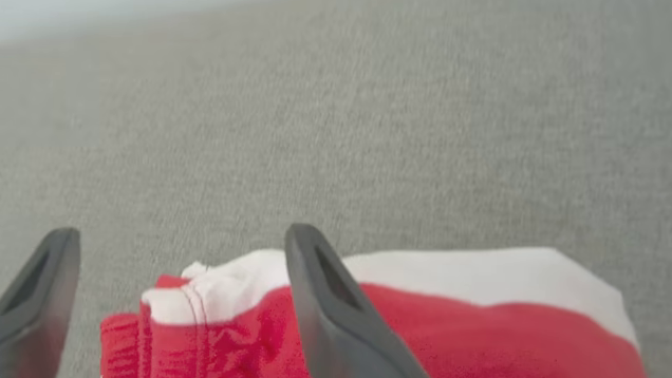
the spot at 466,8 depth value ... 287 mm
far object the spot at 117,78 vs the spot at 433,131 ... The spot at 117,78
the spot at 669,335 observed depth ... 173 mm
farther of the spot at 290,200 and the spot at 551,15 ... The spot at 551,15
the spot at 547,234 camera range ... 199 mm
